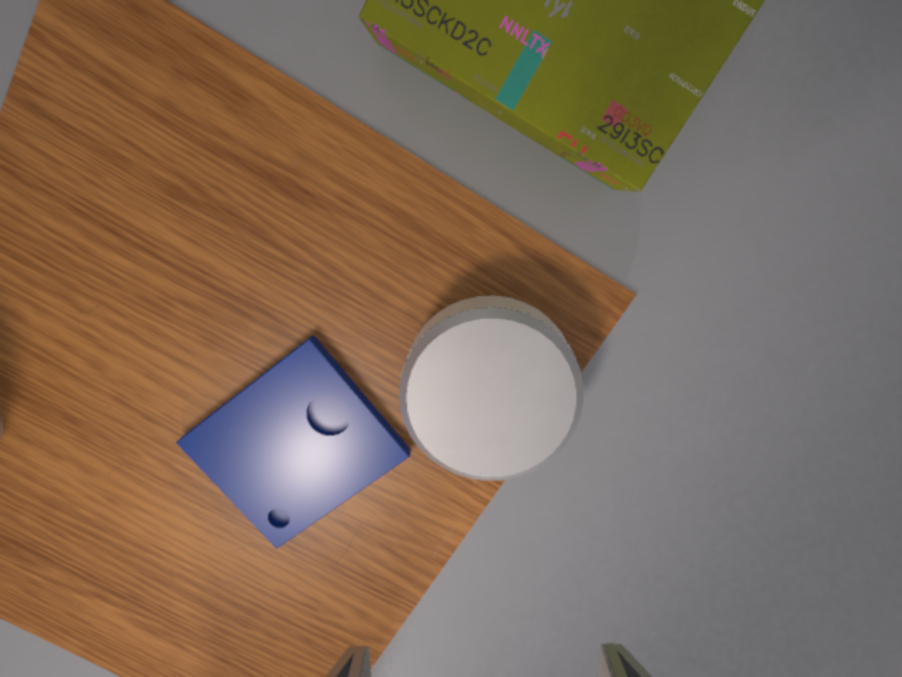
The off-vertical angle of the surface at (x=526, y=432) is 90 degrees.
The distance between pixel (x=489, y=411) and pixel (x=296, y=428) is 10.5 cm.
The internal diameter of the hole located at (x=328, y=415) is 2.3 cm.
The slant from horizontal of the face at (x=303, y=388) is 0 degrees.
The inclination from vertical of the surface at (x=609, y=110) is 90 degrees.
